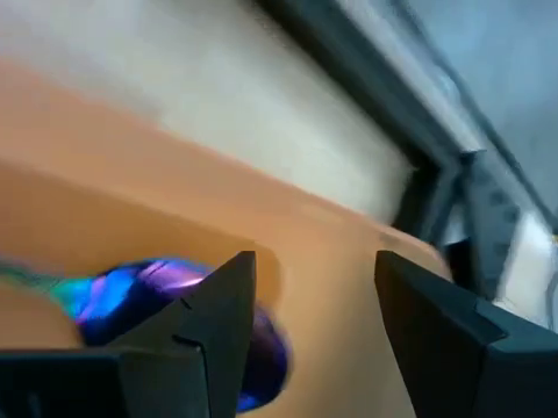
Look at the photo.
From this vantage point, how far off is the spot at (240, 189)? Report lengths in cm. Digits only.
14.5
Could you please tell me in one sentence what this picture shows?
A blurry close-up shows a black gripper above a shiny, multicoloured object that looks like a spoon, beside a tan-orange surface with a raised edge.
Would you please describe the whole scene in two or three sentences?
A shiny object with purple, blue and teal colouring, shaped like a spoon, lies in what looks like a tan-orange container at the lower left. Black gripper parts are visible along the bottom of the view. Behind the container are a pale surface, a dark frame-like structure and a grey area, all out of focus.
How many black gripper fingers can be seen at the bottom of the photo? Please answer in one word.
Two
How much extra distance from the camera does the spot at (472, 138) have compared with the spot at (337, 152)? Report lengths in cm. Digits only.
3.6
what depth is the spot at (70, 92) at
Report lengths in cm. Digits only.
11.4
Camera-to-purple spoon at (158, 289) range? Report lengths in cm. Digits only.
12.6
